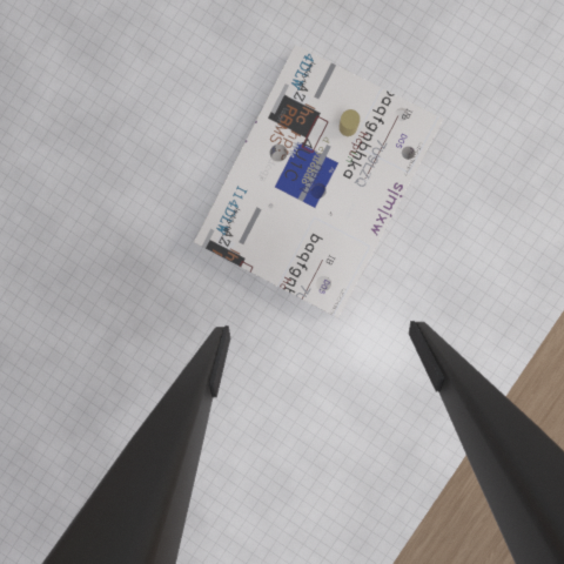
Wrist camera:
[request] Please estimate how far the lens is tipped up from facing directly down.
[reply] 4°.
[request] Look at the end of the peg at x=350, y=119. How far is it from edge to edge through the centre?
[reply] 1.8 cm.
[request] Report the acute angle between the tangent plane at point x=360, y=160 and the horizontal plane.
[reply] 0°.
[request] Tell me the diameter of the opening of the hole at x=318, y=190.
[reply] 1.5 cm.
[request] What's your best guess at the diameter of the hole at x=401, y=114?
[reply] 1.3 cm.
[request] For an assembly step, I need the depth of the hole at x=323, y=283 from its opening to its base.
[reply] 0.6 cm.
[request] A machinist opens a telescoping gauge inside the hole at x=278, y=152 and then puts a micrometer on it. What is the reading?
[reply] 1.8 cm.
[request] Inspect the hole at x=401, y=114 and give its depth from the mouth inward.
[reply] 0.5 cm.
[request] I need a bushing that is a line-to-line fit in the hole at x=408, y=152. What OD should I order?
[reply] 1.3 cm.
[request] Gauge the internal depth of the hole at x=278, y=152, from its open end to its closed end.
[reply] 1.8 cm.
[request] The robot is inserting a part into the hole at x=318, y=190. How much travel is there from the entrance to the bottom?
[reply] 1.1 cm.
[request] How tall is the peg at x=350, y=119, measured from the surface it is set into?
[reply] 1.7 cm.
